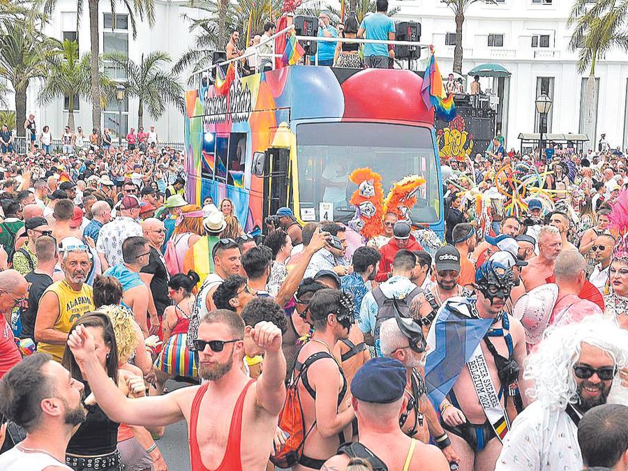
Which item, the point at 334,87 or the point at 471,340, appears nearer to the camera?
the point at 471,340

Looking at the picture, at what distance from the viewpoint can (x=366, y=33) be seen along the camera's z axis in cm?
1331

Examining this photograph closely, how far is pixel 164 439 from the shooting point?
7.63 meters

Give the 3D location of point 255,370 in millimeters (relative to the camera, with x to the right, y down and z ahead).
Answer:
(-359, 831, 5672)

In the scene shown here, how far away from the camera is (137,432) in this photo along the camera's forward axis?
5.00 meters

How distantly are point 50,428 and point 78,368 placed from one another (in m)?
0.83

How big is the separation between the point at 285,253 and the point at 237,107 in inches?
268

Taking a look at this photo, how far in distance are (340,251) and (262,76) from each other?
591 centimetres

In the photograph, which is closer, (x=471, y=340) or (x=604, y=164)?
(x=471, y=340)

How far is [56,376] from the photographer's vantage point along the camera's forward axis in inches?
145

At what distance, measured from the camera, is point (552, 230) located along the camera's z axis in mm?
7166

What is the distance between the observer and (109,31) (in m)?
66.0

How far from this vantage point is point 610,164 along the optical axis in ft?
82.5

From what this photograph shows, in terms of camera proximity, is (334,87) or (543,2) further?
(543,2)

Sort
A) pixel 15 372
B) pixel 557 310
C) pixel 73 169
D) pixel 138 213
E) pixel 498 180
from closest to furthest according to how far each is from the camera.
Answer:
pixel 15 372, pixel 557 310, pixel 138 213, pixel 498 180, pixel 73 169

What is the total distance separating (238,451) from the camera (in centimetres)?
394

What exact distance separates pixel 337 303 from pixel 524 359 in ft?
3.94

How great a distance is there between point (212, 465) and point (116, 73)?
6164cm

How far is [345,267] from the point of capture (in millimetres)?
7761

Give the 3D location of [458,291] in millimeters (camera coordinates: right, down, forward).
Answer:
(1026, 397, 6496)

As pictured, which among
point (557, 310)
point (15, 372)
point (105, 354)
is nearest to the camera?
point (15, 372)

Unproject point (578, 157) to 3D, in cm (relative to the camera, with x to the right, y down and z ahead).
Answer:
(991, -293, 3399)

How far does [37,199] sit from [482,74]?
104 ft
